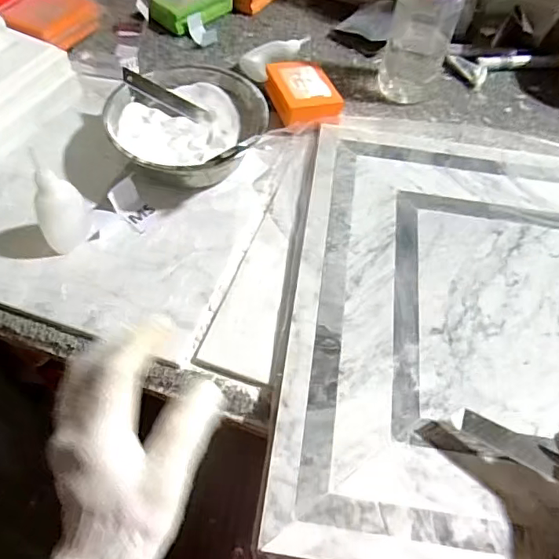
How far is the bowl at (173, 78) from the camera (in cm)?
50.0
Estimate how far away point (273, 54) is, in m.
0.610
